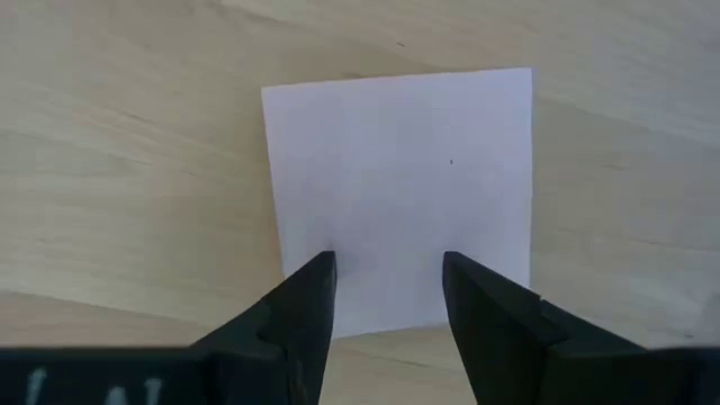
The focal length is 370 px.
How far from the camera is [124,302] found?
113mm

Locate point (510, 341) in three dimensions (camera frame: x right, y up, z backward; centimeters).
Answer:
(2.8, -2.6, -6.7)

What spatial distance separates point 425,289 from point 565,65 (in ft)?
0.262

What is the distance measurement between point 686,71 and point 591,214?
0.167ft

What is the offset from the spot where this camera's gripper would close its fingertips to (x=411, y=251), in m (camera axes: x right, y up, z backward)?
(0.006, 0.004, -0.004)

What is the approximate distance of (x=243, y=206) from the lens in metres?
0.109

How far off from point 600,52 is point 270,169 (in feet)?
0.341

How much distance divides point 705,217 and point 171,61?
17.5 cm

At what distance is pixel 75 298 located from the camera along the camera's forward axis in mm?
111

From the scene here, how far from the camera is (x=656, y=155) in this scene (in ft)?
0.379

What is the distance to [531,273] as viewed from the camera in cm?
12.1

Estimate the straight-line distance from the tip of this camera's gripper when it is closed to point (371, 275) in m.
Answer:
0.009

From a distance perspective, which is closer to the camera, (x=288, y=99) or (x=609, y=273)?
(x=288, y=99)

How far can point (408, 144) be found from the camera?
0.347ft

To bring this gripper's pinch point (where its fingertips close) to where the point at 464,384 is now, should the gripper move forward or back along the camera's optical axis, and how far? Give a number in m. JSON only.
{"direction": "forward", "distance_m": 0.019}

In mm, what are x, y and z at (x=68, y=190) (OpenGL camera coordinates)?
(-84, 4, -104)

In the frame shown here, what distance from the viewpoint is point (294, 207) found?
0.356ft

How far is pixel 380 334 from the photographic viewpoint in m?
0.122

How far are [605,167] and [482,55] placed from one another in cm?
5.4

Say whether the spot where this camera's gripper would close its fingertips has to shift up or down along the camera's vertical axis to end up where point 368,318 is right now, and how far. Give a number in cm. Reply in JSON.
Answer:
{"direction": "down", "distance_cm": 1.9}

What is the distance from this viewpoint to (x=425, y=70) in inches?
4.13

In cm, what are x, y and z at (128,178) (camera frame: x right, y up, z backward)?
(-6.7, 0.7, -10.5)
